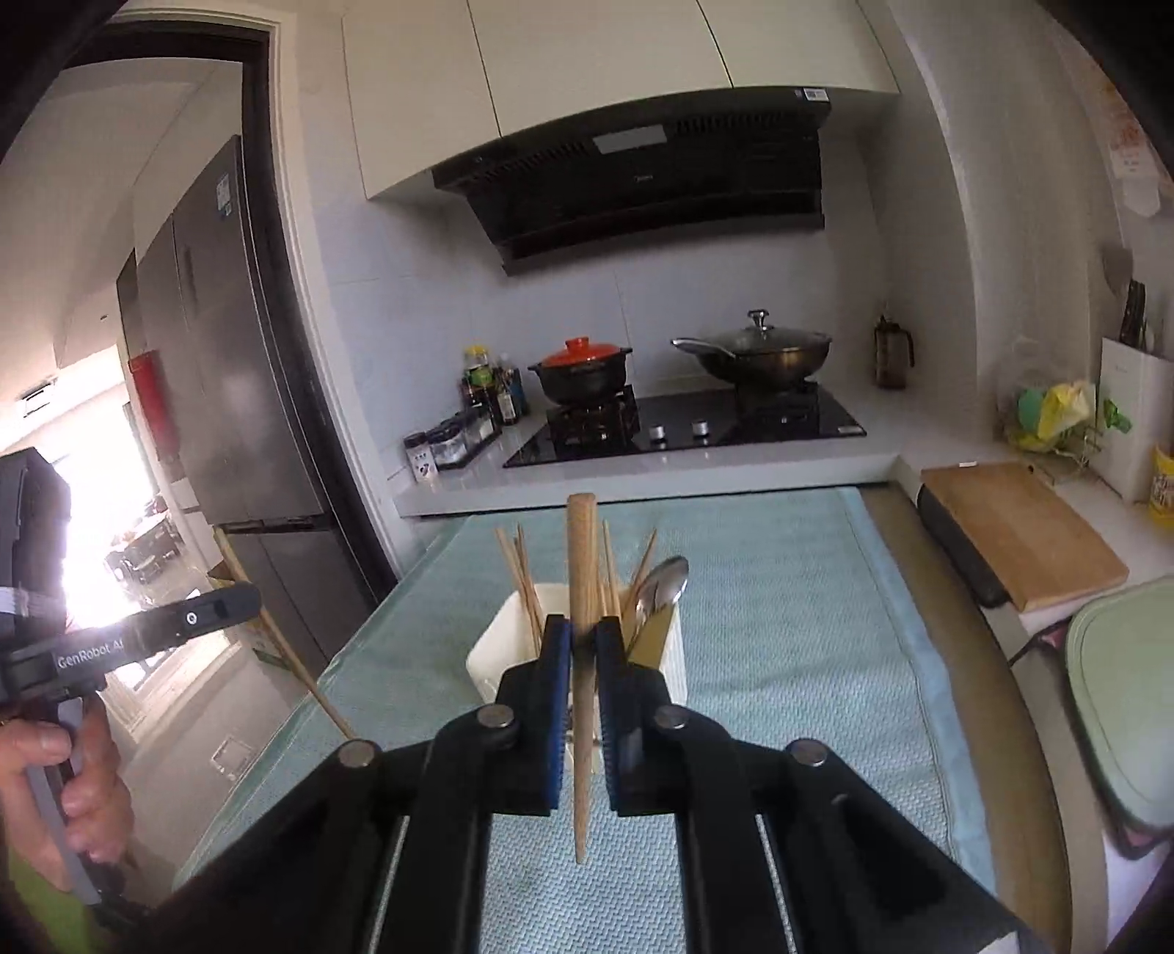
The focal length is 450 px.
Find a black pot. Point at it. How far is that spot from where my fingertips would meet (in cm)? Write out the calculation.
Where the fingertips would meet: pixel (583, 632), depth ≈ 12.9 cm
Black pot: pixel (585, 382), depth ≈ 99.9 cm
Forward = object depth - fingertip depth = 99.9 - 12.9 = 87.0 cm
Right of the fingertips ≈ 1.1 cm
Down from the fingertips ≈ -32.2 cm
Straight-line distance = √(forward² + right² + down²) = √(87.0² + 1.1² + (-32.2)²) = 92.8 cm
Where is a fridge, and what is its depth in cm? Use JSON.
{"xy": [234, 395], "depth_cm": 92.1}
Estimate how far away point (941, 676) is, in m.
0.32
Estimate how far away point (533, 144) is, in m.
0.73
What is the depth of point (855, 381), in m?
1.07
